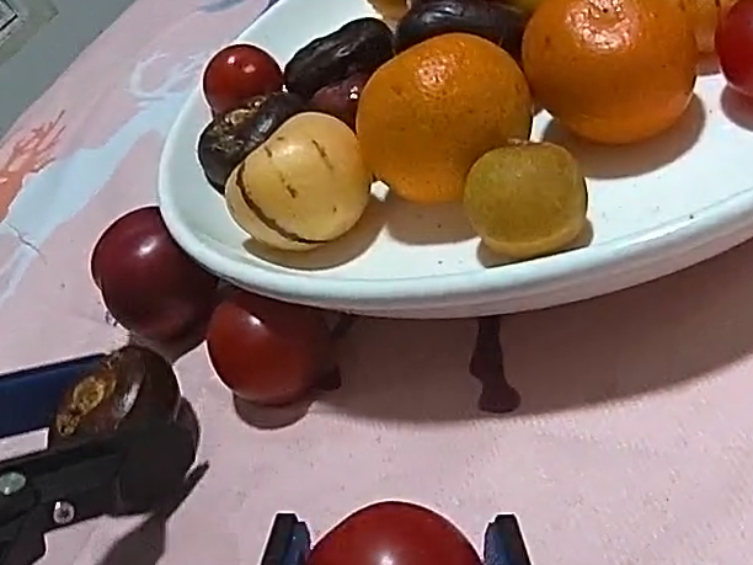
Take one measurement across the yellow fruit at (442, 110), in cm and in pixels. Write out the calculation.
Real span ≈ 4.5 cm
Opposite edges: (373, 174), (506, 53)
Span in the image = √((506 − 373)² + (174 − 53)²) = 180 px
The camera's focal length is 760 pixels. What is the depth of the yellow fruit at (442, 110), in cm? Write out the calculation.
Distance = focal length × real span ÷ span in the image = 760 × 4.5 ÷ 180 = 19.0 cm
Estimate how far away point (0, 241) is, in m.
0.366
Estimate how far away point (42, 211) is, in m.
0.356
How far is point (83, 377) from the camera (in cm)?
19.5
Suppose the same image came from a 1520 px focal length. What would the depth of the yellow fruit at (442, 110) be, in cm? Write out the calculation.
Distance = focal length × real span ÷ span in the image = 1520 × 4.5 ÷ 180 = 38.0 cm
